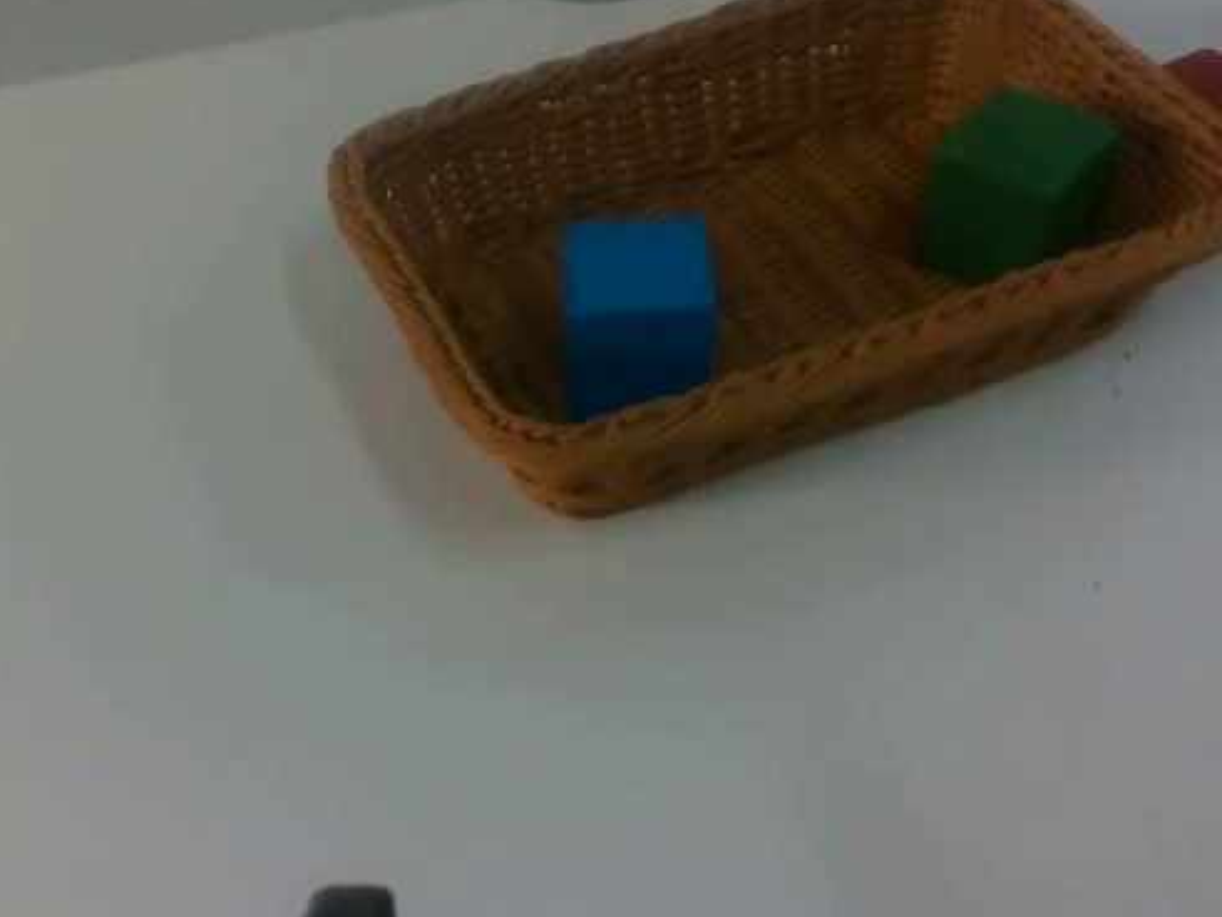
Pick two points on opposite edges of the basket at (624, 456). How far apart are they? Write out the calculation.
Physical size ≈ 29.3 cm
Edges: (411, 347), (1173, 81)
Apparent size = √((1173 − 411)² + (347 − 81)²) = 807 px
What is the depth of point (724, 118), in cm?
61.2
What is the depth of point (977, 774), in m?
0.45
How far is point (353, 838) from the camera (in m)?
0.45
